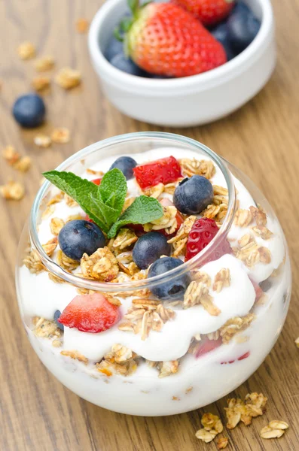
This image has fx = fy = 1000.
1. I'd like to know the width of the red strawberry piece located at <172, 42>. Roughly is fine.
3 cm.
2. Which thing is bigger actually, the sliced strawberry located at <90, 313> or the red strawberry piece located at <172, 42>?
The red strawberry piece.
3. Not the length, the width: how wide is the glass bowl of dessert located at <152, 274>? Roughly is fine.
9 cm.
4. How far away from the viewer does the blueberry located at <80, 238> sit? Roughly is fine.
34 cm.
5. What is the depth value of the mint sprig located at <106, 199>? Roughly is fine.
35 cm.
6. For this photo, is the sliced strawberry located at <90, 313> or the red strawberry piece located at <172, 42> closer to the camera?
The sliced strawberry.
